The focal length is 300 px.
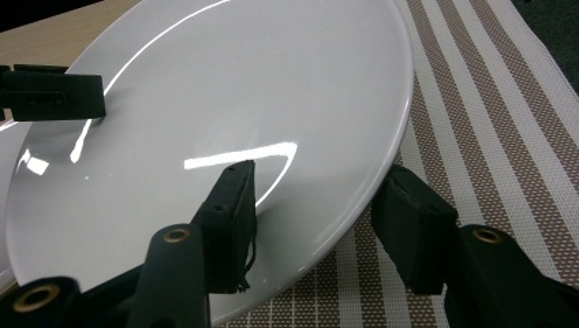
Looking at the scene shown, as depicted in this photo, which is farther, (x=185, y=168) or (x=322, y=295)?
(x=322, y=295)

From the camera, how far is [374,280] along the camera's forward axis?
0.156m

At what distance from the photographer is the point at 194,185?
0.124m

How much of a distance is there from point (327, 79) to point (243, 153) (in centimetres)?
4.4

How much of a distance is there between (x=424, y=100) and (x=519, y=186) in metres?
0.079

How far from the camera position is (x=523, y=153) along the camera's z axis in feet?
0.551

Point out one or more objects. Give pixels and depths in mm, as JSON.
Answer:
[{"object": "mat", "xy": [492, 116], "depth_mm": 185}]

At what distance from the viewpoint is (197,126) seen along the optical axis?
14.5 cm

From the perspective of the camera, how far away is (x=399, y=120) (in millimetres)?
86

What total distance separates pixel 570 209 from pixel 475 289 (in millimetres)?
139

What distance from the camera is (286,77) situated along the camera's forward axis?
13.0cm

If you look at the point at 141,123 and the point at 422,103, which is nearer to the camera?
the point at 141,123

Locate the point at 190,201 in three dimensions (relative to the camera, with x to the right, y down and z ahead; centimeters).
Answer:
(-3.9, 1.5, 11.7)

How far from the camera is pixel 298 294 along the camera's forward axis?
0.162 metres

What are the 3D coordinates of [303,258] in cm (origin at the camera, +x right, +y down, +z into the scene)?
(0.4, 2.5, 7.9)

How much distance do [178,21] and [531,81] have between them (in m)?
0.229

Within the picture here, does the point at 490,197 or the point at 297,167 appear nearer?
the point at 297,167

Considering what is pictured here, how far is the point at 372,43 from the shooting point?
0.104 metres
